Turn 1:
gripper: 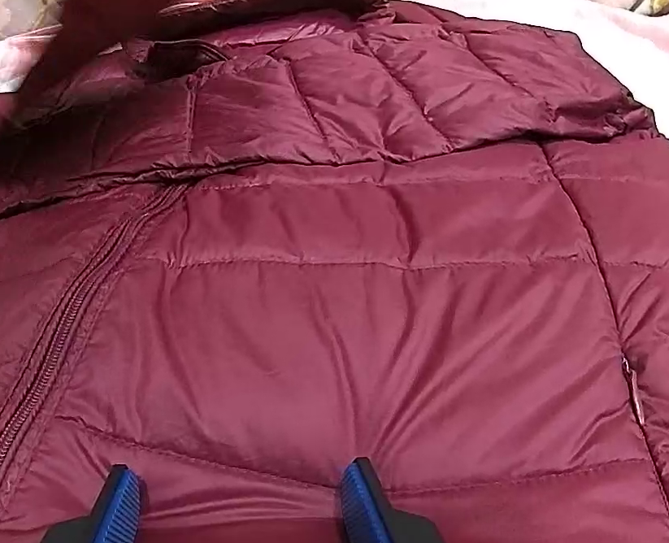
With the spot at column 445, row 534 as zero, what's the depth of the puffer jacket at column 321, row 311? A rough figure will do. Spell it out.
Two inches
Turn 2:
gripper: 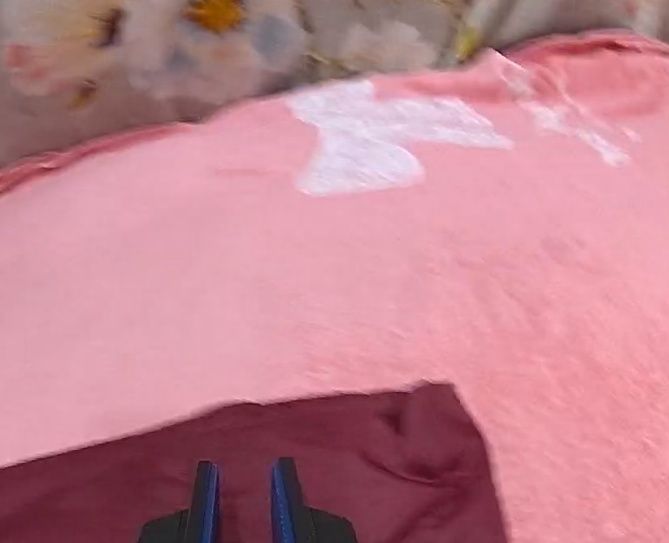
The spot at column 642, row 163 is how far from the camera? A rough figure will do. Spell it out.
Sixteen inches
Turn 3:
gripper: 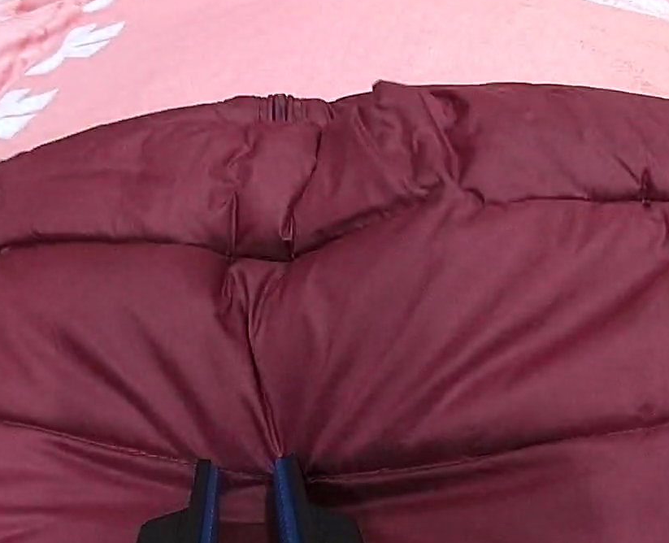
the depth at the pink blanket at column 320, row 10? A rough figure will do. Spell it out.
Fifteen inches
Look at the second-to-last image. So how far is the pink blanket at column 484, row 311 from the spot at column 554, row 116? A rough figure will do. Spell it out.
Fifteen inches
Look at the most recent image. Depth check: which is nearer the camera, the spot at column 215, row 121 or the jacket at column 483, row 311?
The jacket at column 483, row 311
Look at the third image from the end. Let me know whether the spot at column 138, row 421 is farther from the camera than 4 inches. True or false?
True
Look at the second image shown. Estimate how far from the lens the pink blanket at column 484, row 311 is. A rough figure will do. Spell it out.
Ten inches
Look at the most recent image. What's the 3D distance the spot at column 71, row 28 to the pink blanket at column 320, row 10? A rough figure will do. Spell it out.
Thirteen inches
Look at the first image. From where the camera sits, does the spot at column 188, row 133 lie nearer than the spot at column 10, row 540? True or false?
False
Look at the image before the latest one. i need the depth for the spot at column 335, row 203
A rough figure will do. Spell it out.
Fifteen inches
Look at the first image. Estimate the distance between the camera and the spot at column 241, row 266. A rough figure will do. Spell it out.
Six inches
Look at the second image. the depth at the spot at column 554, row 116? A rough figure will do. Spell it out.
Twenty-one inches
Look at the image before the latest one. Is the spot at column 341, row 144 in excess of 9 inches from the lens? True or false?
True
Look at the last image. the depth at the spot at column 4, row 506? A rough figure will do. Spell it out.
Four inches
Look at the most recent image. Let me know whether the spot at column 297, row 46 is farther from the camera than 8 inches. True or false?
True
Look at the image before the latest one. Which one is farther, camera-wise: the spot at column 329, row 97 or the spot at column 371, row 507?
The spot at column 329, row 97
